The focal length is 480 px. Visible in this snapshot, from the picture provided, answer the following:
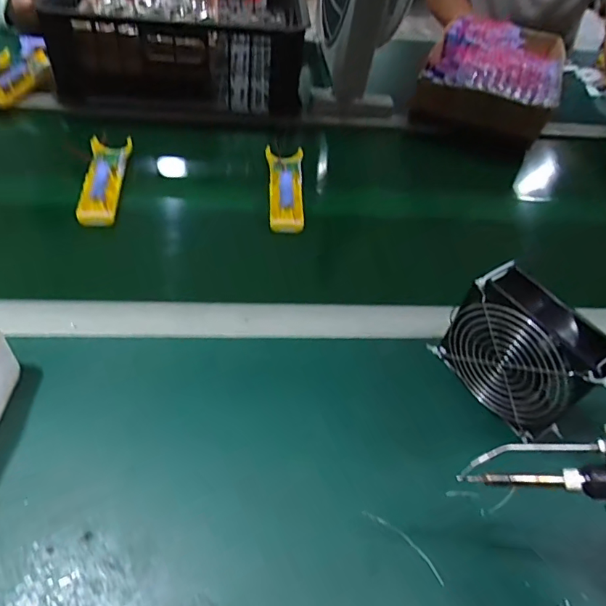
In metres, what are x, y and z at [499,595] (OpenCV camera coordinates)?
(0.145, 0.216, 0.359)

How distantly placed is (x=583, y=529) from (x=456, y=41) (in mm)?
873

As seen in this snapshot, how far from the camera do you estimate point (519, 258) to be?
158.8cm

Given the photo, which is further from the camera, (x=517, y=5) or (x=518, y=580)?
(x=517, y=5)

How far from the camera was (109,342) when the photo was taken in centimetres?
47.9

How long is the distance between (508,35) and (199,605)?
1.048 meters

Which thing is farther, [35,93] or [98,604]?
[35,93]

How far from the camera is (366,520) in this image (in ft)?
1.269

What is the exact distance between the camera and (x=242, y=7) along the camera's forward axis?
111.0 cm

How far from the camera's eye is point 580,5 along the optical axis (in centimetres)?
105.2

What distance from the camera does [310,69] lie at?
100.1 cm

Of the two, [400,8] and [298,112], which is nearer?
[400,8]

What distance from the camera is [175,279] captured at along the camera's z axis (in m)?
0.909

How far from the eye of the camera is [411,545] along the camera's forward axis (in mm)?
377

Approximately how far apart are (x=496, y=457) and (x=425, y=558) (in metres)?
0.120

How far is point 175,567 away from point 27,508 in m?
0.124

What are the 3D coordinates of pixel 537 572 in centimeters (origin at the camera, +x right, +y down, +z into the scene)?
(17.9, 20.7, 37.3)

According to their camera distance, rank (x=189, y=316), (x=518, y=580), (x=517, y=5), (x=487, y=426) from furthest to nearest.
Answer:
1. (x=517, y=5)
2. (x=189, y=316)
3. (x=487, y=426)
4. (x=518, y=580)

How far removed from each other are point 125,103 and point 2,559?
2.137 feet

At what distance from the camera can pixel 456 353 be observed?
1.541 ft

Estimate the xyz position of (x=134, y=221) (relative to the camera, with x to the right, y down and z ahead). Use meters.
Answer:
(-0.309, -0.149, 0.874)

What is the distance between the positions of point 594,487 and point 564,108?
1018 millimetres

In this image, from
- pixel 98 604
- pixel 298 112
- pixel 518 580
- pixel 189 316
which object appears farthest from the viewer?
pixel 298 112
